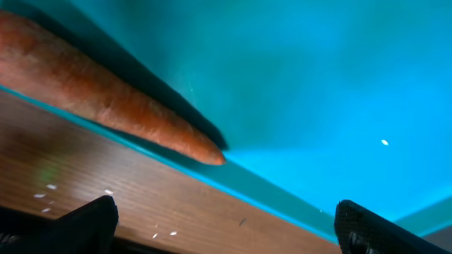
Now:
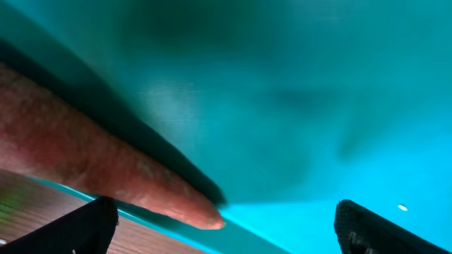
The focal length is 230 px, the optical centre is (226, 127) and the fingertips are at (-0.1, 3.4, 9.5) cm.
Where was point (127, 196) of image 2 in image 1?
[142, 129]
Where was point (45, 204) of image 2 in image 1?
[81, 152]
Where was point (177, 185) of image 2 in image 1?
[182, 123]
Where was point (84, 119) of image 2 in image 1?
[104, 69]
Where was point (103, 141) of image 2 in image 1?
[120, 85]
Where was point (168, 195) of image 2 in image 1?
[175, 130]
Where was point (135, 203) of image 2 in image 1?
[150, 137]
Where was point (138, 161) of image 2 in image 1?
[149, 102]
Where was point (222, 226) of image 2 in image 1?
[224, 163]
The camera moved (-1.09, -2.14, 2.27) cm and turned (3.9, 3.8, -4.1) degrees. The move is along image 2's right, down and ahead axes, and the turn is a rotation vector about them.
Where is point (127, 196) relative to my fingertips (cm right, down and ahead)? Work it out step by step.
In image 1: (142, 129)
Lens distortion: small
Corrected for the turn = (142, 129) rotated by (-3.9, -3.8, 4.1) degrees = (124, 138)
Shift in y = 138 - 196 = -58 px
Pixels from centre = 138 - 127 = 11 px
Depth = (focal length * move down - pixels from centre * move ahead) / shift = (230 * (-2.14) - 11 * 2.27) / (-58) = (-492.2 - 24.97) / (-58) = -517.17 / (-58) = 8.9 cm
Right of the camera = (x - centre x) * depth / focal length = (127 - 226) * 8.9 / 230 = -3.8 cm
Down from the camera = (y - centre y) * depth / focal length = (196 - 127) * 8.9 / 230 = 2.7 cm
Offset = (right, down, depth) - fingertips = (-3.8, 2.7, 8.9) - (-0.1, 3.4, 9.5) = (-3.7, -0.7, -0.6) cm
Is that point where the fingertips would close? maybe
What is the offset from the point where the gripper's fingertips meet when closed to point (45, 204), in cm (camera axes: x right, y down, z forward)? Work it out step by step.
In image 1: (81, 152)
Lens distortion: small
Corrected for the turn = (81, 152) rotated by (-3.9, -3.8, 4.1) degrees = (55, 158)
Shift in y = 158 - 204 = -46 px
Pixels from centre = 158 - 127 = 31 px
Depth = (focal length * move down - pixels from centre * move ahead) / shift = (230 * (-2.14) - 31 * 2.27) / (-46) = (-492.2 - 70.37) / (-46) = -562.57 / (-46) = 12.2 cm
Right of the camera = (x - centre x) * depth / focal length = (45 - 226) * 12.2 / 230 = -9.6 cm
Down from the camera = (y - centre y) * depth / focal length = (204 - 127) * 12.2 / 230 = 4.1 cm
Offset = (right, down, depth) - fingertips = (-9.6, 4.1, 12.2) - (-0.1, 3.4, 9.5) = (-9.5, 0.7, 2.7) cm
Is that point where the fingertips would close? no
